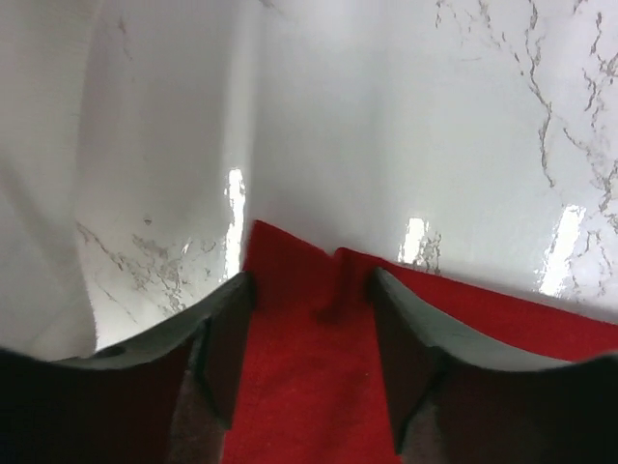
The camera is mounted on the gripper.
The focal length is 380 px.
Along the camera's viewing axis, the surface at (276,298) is 6.0 in out.
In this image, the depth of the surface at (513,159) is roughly 5.5 in.
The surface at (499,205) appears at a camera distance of 5.7 in.
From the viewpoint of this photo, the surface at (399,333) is 4.2 in away.
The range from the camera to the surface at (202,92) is 5.3 in.
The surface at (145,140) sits 5.5 in from the camera.
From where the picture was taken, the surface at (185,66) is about 5.2 in away.
